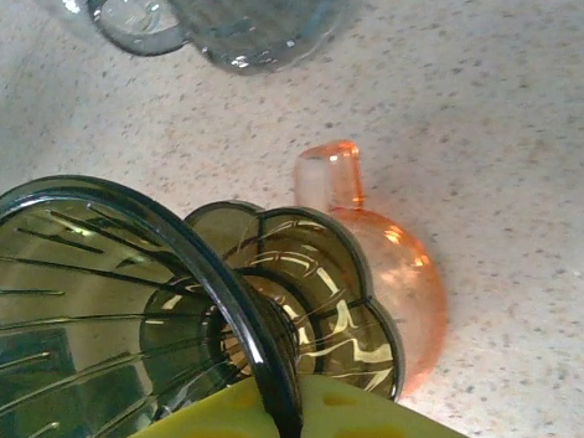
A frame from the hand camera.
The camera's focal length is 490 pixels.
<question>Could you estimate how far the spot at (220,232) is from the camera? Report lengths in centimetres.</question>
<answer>Seen from the camera, the spot at (220,232) lies at a depth of 15.9 cm.</answer>
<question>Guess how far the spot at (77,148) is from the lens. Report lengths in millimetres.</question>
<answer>From the viewpoint of this photo, the spot at (77,148) is 351 mm away.</answer>
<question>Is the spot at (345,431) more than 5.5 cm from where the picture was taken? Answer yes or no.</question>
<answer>yes</answer>
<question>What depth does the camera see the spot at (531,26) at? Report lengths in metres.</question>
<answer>The spot at (531,26) sits 0.228 m from the camera.</answer>
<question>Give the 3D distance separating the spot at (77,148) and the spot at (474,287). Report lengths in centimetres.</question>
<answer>The spot at (474,287) lies at a distance from the spot at (77,148) of about 28.4 cm.</answer>
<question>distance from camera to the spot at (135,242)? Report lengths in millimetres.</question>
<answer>The spot at (135,242) lies at roughly 130 mm from the camera.</answer>
